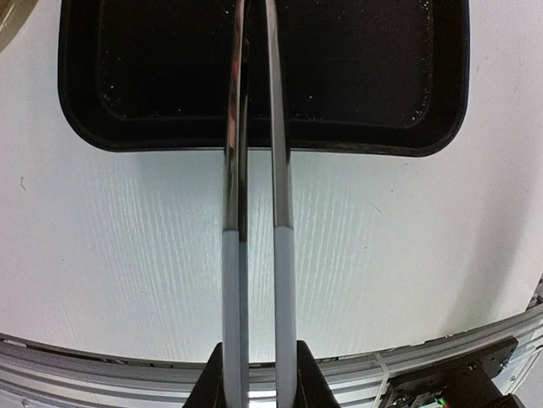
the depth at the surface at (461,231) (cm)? 21.3 cm
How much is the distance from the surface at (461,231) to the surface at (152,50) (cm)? 25.9 cm
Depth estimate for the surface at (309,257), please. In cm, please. 20.2 cm
